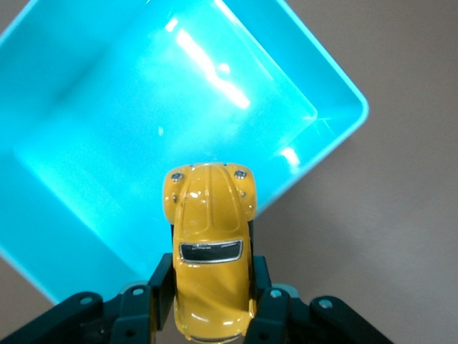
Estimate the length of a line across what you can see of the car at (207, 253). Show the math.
Physical size ≈ 3.9 cm
Edges: (172, 256), (252, 250)
Size in the image = sqrt((252 - 172)^2 + (256 - 250)^2) = 80 px
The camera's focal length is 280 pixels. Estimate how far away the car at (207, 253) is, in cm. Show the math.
Depth = focal length * physical size / size in the image = 280 * 3.9 / 80 = 13.7 cm
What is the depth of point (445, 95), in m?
0.310
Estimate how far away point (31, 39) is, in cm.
22.9
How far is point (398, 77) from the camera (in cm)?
30.8
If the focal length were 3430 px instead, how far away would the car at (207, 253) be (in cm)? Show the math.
Depth = focal length * physical size / size in the image = 3430 * 3.9 / 80 = 167.2 cm
